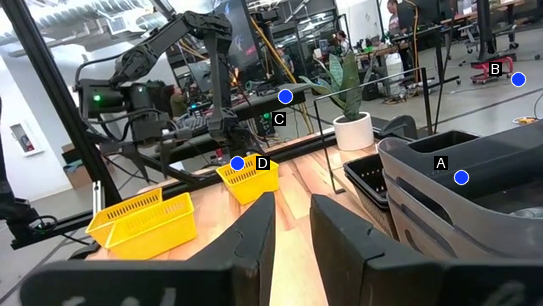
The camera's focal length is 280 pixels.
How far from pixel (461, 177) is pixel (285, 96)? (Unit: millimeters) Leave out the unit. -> 907
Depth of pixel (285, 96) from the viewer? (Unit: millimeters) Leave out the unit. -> 1108
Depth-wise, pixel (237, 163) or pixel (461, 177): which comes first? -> pixel (461, 177)
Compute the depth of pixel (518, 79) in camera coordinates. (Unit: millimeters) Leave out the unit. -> 3359
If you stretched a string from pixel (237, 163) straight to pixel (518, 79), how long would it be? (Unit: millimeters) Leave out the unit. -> 4218
